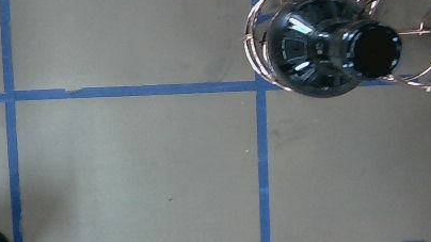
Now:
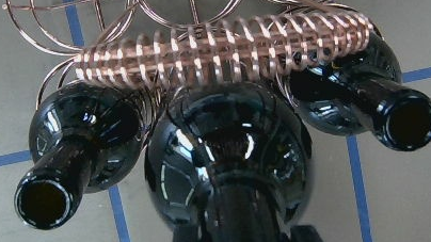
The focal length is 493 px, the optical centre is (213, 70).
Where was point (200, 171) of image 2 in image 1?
out of view
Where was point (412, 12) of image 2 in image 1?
out of view
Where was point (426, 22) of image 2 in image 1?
out of view
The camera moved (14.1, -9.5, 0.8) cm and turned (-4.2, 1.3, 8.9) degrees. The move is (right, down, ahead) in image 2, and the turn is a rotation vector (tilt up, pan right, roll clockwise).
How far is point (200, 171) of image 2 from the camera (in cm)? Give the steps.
Match in image 1: out of view, so can't triangulate
Depth: about 18.4 cm
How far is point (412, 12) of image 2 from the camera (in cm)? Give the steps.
Match in image 1: out of view, so can't triangulate
Depth: about 47.1 cm
